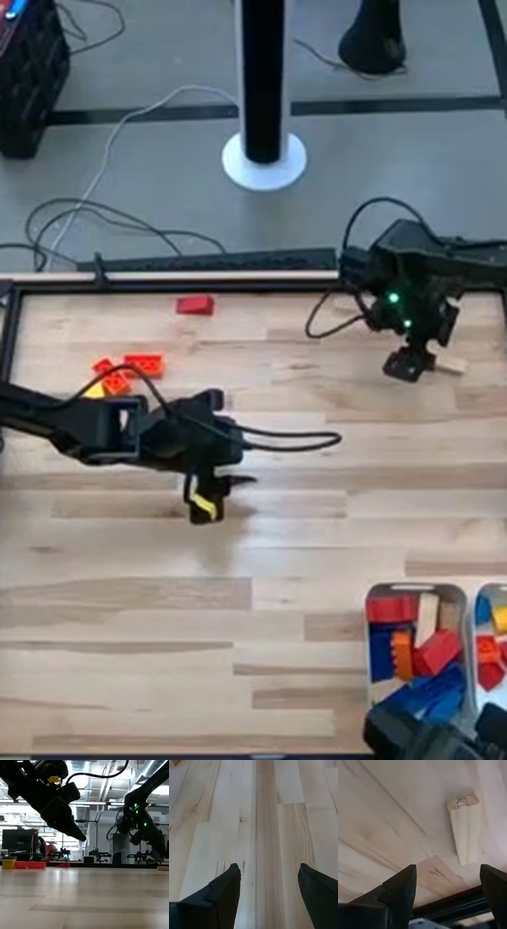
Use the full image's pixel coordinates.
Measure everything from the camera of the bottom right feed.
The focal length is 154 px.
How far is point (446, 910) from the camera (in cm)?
25.7
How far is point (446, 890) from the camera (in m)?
0.240
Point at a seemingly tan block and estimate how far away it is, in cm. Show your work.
Pixel: (465, 829)
Endpoints: (452, 832), (480, 826)
Apparent size = sqrt((480 - 452)^2 + (832 - 826)^2) = 29 px
True size ≈ 2.5 cm
Distance from the camera = focal length * true size / apparent size = 154 * 2.5 / 29 = 13.3 cm
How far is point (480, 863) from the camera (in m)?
0.198
